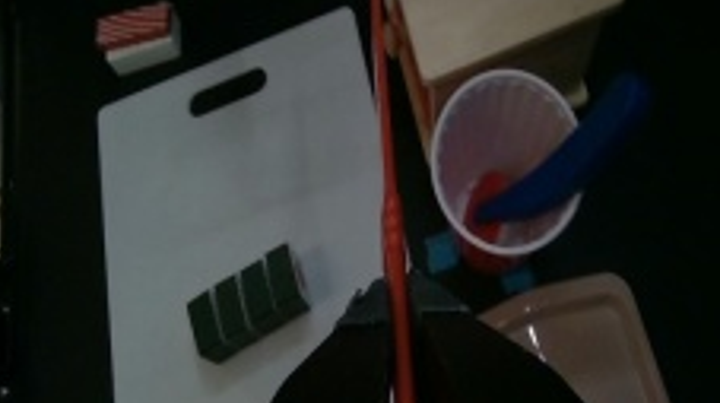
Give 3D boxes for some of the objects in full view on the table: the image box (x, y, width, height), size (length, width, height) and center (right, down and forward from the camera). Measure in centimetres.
- red and white block: [95, 0, 86, 73], [8.1, 3.4, 3.2], [-22.6, -11.2, 53.1] cm

